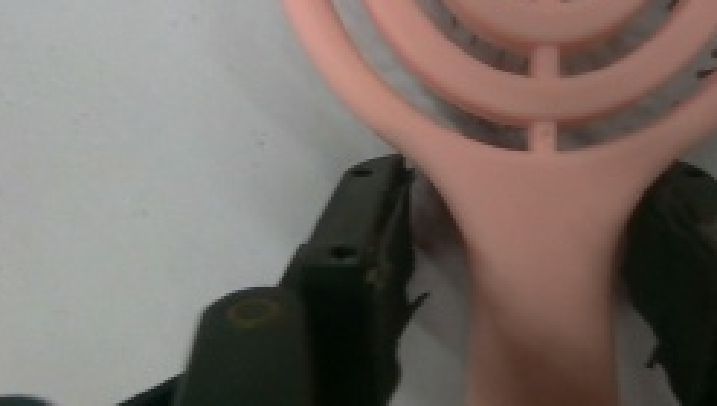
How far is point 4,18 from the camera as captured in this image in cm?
12.0

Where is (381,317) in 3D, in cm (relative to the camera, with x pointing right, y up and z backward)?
(0.3, -1.3, -7.2)

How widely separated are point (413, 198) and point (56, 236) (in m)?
0.063

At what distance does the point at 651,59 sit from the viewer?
2.84 inches

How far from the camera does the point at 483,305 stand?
8.6 cm

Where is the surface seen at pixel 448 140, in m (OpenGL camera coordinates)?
(0.011, 0.007, -0.073)

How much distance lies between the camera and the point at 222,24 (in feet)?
0.372

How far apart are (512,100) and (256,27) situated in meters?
0.054

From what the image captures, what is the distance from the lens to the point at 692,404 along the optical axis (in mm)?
69

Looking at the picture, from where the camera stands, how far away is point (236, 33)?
0.371ft

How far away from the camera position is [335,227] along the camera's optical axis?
0.252 feet

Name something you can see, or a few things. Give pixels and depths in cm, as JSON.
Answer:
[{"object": "hairbrush", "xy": [555, 1], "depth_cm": 7.6}]

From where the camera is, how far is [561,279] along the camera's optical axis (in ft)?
0.262

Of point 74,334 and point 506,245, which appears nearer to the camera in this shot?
point 506,245

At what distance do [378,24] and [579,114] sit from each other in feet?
0.093

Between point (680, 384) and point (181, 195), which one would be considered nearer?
point (680, 384)

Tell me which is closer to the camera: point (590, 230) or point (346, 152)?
point (590, 230)
